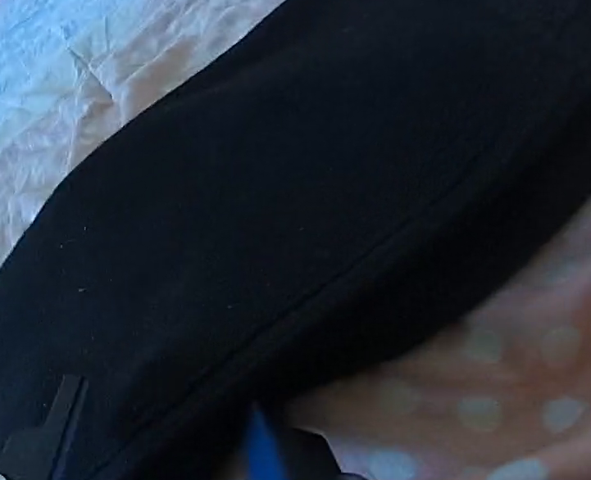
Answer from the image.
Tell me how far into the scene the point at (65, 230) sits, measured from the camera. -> ~15.7 centimetres.
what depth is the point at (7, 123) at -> ~36.0 centimetres.
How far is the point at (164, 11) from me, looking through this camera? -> ~29.1 centimetres.
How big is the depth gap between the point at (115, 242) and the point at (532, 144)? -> ~4.1 centimetres.
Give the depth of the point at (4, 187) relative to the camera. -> ~27.9 centimetres.
